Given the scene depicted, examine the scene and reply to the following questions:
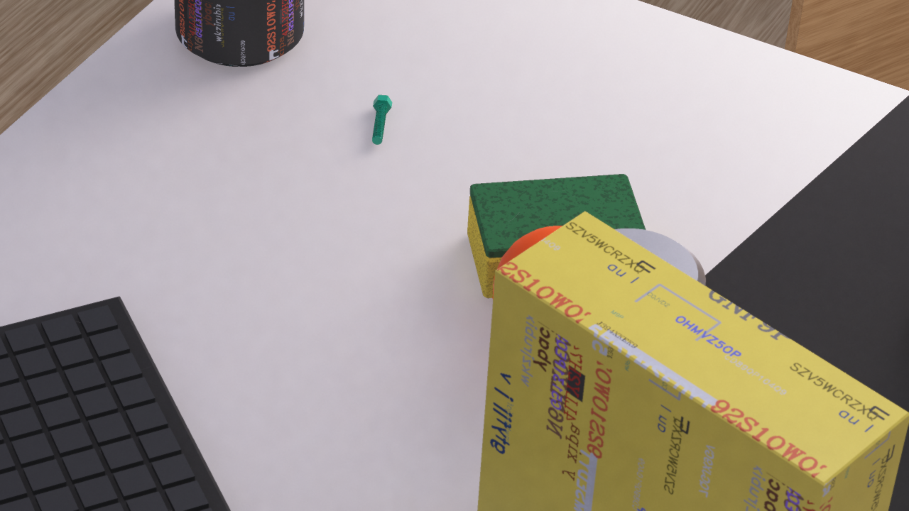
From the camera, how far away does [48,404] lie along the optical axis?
1.181m

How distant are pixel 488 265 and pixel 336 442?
134 mm

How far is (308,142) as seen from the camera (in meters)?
1.374

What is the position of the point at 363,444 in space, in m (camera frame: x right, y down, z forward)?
(-0.044, 0.093, 1.194)

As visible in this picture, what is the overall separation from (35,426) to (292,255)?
0.192 meters

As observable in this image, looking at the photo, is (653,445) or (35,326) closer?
(653,445)

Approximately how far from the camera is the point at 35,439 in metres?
1.163

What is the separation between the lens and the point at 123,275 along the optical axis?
128.1cm

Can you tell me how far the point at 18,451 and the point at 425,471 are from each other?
0.640 feet

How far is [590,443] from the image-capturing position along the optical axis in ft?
3.250

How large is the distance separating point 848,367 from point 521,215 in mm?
187

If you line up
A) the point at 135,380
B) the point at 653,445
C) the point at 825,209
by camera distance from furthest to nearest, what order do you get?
the point at 825,209 → the point at 135,380 → the point at 653,445

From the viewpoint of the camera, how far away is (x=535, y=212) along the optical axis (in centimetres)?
128.1

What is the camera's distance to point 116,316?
4.054ft

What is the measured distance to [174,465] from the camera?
3.788 ft

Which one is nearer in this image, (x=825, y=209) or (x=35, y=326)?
(x=35, y=326)

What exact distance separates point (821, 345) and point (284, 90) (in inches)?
13.92

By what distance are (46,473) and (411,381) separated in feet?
0.635

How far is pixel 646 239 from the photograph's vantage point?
44.58 inches

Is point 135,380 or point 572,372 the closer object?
point 572,372

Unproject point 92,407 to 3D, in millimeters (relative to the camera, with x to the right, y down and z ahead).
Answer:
(-176, 74, 1182)

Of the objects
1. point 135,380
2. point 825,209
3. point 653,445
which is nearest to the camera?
point 653,445

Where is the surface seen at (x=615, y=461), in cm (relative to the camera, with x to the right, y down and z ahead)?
(6.5, 8.3, 98.4)
